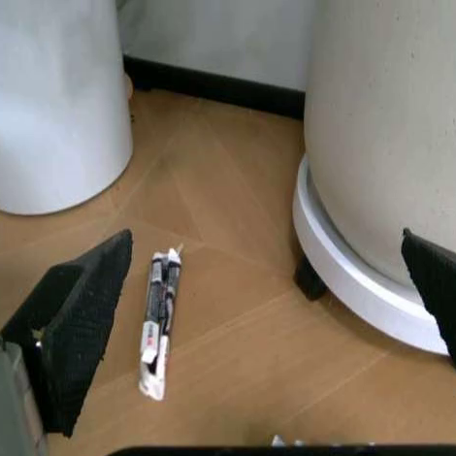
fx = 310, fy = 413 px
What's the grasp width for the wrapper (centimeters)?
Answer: 4.0
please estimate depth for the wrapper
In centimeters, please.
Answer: 46.5
